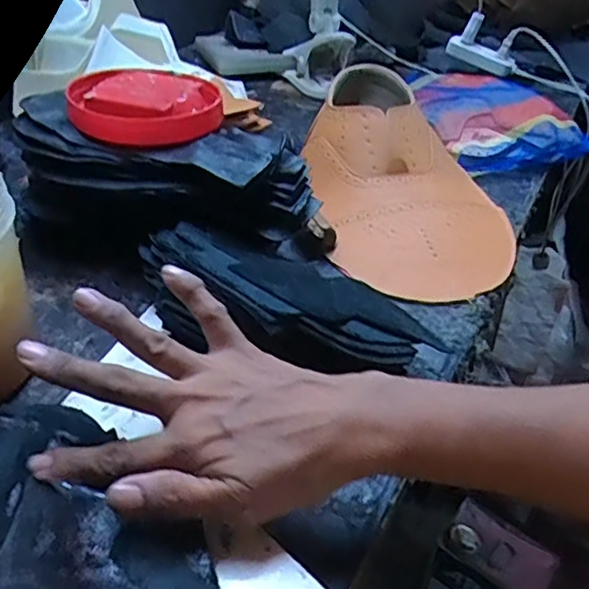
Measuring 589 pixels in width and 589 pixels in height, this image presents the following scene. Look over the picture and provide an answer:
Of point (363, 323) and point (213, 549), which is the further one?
point (363, 323)

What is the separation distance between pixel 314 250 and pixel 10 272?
0.249 meters

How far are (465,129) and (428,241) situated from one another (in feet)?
0.849

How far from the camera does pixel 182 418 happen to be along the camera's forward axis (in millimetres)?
307

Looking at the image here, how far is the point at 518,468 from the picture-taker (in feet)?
1.015

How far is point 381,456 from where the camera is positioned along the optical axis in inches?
11.76

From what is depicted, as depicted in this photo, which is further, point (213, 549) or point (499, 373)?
point (499, 373)

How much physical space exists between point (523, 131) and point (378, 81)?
6.87 inches

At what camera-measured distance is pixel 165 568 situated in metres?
0.278

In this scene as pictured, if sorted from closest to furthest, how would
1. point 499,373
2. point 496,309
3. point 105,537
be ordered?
point 105,537
point 496,309
point 499,373

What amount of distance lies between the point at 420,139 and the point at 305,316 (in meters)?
0.315

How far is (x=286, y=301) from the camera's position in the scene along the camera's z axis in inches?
15.13

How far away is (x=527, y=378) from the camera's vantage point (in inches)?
45.67

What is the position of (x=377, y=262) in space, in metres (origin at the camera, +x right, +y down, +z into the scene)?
(0.070, -0.027, 0.536)

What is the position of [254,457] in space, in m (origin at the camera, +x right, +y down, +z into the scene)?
(-0.018, 0.075, 0.291)

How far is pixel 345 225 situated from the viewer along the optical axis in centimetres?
56.3

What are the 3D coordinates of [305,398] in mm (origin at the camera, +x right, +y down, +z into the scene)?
(6, 51, 308)

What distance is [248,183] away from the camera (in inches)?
17.57

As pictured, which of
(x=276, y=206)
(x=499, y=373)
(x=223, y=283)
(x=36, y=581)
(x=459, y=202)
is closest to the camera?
(x=36, y=581)

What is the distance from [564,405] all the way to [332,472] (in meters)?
0.126

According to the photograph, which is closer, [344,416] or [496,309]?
[344,416]

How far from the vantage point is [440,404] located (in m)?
0.315

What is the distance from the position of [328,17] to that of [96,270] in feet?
1.707
